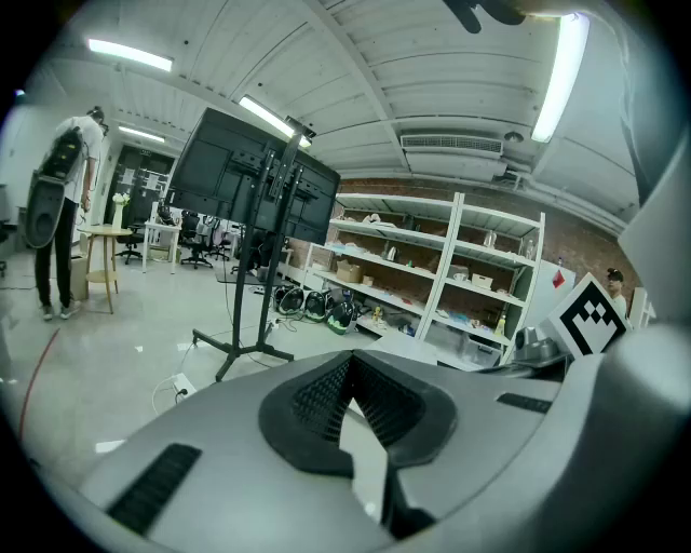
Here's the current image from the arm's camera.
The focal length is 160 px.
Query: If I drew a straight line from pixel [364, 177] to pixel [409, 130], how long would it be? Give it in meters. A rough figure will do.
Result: distance from pixel [364, 177] to pixel [409, 130] is roughly 1.31 meters
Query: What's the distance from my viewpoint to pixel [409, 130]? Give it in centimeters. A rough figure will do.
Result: The camera sees pixel [409, 130] at a depth of 171 centimeters.
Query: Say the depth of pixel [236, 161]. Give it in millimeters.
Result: The z-distance from the camera to pixel [236, 161] is 749 millimeters.
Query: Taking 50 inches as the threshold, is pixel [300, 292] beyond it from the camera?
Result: yes
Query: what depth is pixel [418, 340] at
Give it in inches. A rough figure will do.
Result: From where the picture was taken, pixel [418, 340] is about 62 inches away.
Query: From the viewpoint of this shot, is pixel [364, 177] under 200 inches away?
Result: yes
